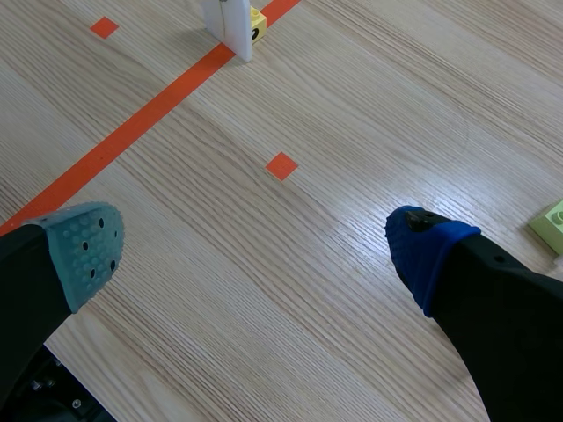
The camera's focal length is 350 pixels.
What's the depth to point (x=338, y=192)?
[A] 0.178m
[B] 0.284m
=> [B] 0.284m
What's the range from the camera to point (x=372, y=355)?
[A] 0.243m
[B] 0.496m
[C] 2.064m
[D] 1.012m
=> [A] 0.243m
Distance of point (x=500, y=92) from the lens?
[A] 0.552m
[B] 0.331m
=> [B] 0.331m
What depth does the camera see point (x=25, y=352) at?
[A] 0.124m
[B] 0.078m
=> [B] 0.078m
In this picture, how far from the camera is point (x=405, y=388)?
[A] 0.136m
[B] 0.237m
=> [B] 0.237m
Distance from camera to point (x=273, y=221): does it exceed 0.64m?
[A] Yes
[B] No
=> [B] No
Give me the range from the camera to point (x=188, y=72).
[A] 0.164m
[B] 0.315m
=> [B] 0.315m
